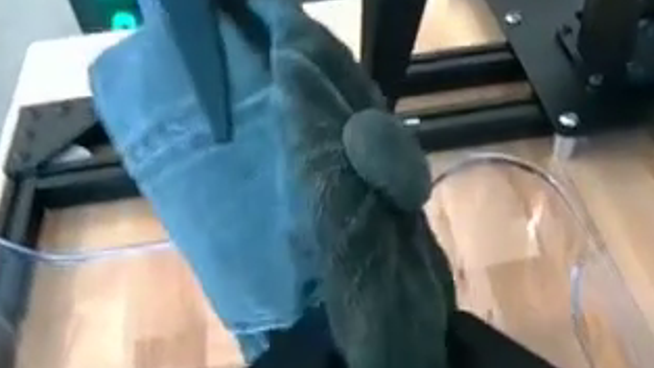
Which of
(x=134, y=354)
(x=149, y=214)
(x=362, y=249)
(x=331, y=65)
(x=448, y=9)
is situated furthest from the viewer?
(x=448, y=9)

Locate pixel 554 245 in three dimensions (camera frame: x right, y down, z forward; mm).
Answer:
(121, 33, 354)

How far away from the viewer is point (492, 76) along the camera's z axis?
0.442 metres

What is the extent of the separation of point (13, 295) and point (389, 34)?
296 millimetres

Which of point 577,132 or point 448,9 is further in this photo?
point 448,9

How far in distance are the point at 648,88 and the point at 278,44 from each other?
33.9 centimetres

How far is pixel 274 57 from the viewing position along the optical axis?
0.120 m

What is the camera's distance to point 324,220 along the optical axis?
101 millimetres

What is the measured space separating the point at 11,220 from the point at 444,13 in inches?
13.09

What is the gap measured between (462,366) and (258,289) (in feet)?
0.176

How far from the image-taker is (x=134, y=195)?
16.17 inches

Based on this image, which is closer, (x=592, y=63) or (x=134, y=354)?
(x=134, y=354)

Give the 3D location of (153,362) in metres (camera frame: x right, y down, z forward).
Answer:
(-0.085, 0.088, 0.329)

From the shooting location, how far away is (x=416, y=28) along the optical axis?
14.7 cm

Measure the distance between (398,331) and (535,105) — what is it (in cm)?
34.2

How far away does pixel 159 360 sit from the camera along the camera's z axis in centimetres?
33.0

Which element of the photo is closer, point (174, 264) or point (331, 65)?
point (331, 65)

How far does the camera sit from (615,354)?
1.004ft

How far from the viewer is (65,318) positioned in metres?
0.353

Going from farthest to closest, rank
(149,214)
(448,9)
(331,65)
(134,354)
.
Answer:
(448,9)
(149,214)
(134,354)
(331,65)

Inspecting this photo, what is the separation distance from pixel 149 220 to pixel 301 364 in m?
0.331

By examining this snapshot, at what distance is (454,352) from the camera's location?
0.094 meters

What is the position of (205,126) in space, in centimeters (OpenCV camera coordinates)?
(-2.5, -1.2, 14.1)
